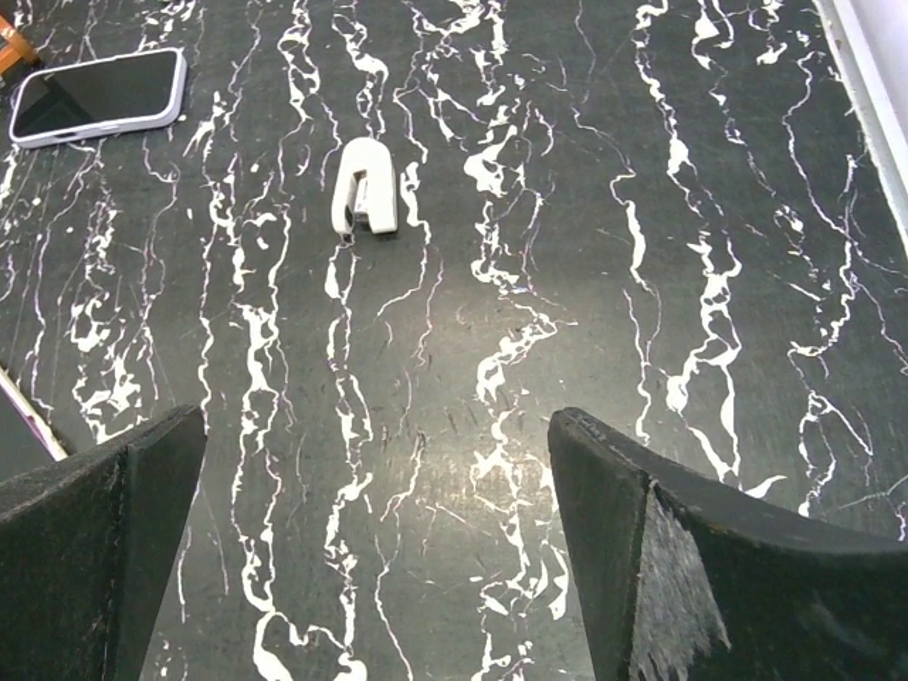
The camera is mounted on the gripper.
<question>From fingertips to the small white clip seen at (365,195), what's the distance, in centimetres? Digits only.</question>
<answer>28.5</answer>
